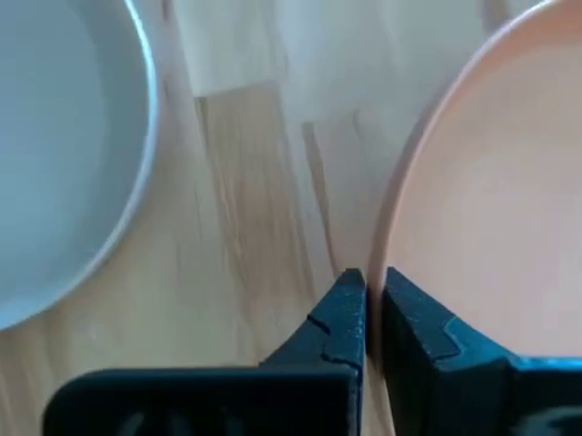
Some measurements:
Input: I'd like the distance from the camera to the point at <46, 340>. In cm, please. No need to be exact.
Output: about 19 centimeters
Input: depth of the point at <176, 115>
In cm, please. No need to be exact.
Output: about 18 centimeters
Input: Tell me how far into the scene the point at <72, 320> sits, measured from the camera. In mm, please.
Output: about 185 millimeters
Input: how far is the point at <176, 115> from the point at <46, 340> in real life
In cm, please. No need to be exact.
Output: about 12 centimeters
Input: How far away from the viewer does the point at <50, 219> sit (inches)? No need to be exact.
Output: about 7 inches
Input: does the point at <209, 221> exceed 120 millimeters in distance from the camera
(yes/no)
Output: yes
